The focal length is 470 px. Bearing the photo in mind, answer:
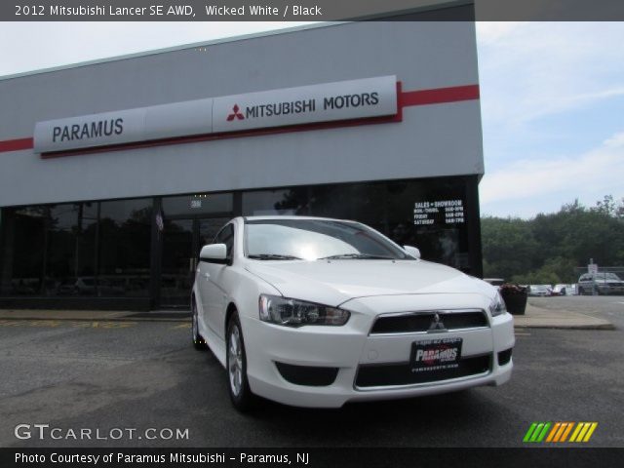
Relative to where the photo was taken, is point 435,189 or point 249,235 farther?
point 435,189

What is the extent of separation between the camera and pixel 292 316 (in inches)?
120

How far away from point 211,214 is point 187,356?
6222 mm

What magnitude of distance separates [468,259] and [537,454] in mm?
7402

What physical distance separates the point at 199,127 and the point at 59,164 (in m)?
4.48

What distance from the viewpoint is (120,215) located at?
41.5 ft

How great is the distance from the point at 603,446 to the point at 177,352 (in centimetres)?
497

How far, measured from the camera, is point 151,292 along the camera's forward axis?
12.0m

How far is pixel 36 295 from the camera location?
13320 millimetres

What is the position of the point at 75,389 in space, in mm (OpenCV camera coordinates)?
(-2321, 1526, 4594)

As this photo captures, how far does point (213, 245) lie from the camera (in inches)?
177

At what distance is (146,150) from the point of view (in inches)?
485

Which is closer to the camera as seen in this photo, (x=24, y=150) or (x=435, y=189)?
(x=435, y=189)

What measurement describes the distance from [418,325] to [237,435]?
1448 millimetres

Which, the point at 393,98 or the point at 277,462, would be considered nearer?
the point at 277,462

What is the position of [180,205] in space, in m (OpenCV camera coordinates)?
(-3.40, -0.74, 12.12)

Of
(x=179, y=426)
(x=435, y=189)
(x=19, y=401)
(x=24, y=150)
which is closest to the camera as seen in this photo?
(x=179, y=426)

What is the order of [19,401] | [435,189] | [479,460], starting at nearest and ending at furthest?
[479,460] → [19,401] → [435,189]

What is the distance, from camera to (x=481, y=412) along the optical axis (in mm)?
3566

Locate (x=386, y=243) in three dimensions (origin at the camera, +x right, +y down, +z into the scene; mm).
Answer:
(766, 95, 4805)

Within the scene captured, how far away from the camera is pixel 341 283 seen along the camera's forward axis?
3.21 meters

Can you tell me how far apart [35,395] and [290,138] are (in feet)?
26.3

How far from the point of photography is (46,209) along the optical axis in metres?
13.4
